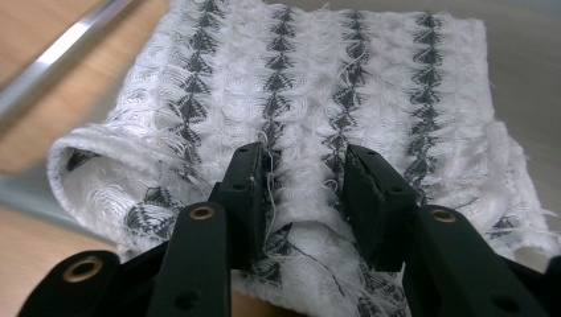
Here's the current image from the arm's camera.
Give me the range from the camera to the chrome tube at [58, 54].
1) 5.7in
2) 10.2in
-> 1) 5.7in
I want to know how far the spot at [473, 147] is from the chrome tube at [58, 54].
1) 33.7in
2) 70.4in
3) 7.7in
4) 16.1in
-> 3) 7.7in
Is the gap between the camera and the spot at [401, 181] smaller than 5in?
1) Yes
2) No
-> 1) Yes
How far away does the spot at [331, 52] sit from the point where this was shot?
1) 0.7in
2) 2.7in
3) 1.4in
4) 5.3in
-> 4) 5.3in
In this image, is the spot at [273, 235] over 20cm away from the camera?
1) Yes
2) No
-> 2) No
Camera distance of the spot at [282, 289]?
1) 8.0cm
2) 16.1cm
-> 1) 8.0cm
